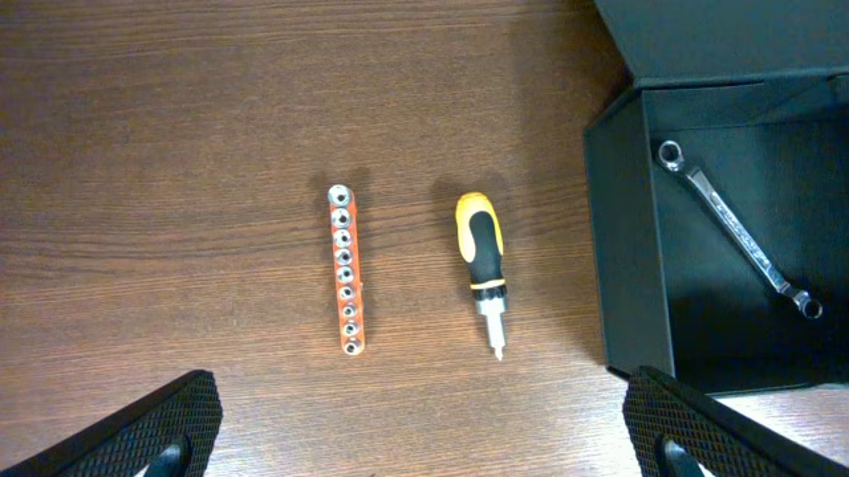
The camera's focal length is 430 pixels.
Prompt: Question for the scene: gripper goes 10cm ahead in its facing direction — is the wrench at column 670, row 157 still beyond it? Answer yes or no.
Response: Yes.

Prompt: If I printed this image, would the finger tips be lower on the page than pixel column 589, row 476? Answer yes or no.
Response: No.

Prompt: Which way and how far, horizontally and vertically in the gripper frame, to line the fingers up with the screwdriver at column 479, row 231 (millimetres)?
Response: 37mm right, then 51mm down.

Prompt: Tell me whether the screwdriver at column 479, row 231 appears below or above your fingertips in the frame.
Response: Above.

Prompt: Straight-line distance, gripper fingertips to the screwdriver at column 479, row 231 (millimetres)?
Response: 204mm.

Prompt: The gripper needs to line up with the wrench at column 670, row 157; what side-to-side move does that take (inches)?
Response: 7.4in right.

